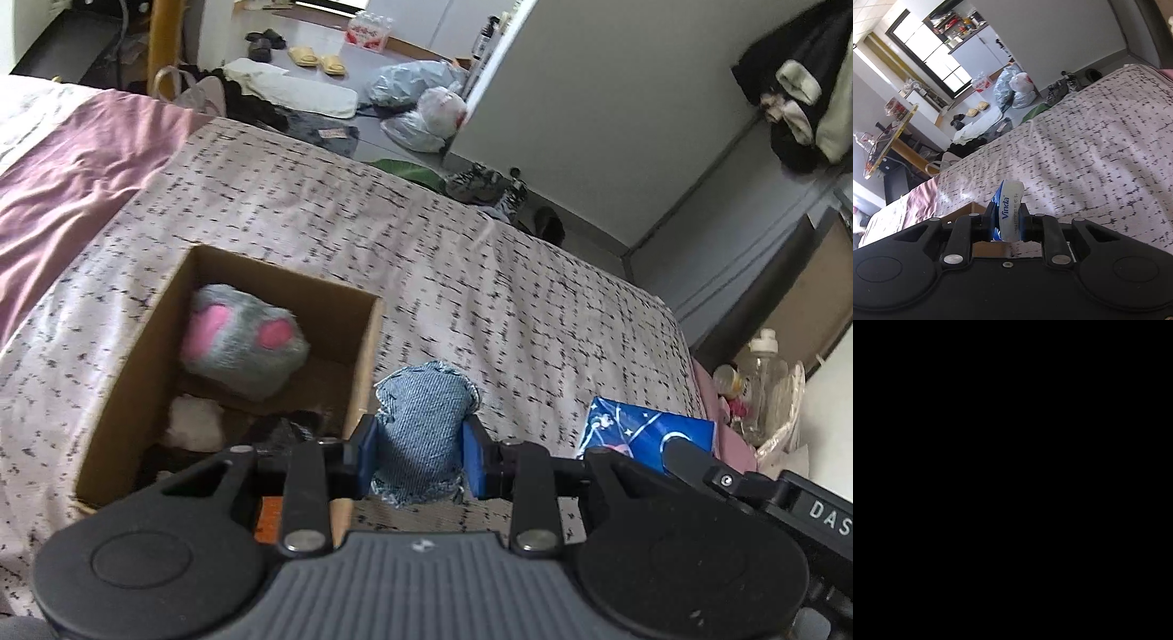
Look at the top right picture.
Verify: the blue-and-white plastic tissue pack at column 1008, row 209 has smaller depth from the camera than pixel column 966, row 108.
Yes.

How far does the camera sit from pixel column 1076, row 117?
About 0.46 meters from the camera.

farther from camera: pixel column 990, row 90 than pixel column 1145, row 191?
Yes.

